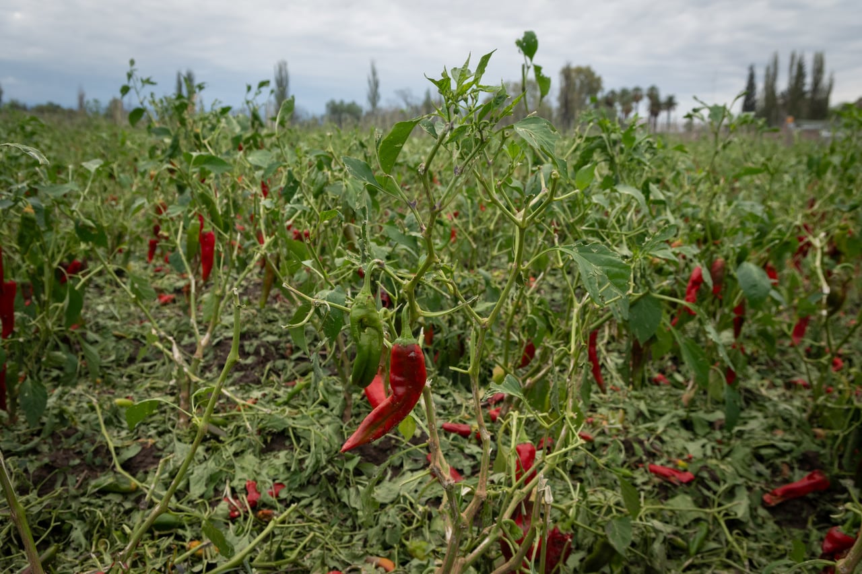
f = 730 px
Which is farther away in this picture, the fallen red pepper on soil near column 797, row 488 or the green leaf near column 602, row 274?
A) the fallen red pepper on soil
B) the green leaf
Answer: A) the fallen red pepper on soil
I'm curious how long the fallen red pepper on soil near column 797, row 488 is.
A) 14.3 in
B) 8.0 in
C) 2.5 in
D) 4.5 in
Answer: D) 4.5 in
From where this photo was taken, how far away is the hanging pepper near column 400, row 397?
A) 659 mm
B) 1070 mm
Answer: A) 659 mm
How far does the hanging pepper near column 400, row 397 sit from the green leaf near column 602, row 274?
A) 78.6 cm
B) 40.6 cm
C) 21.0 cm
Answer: C) 21.0 cm
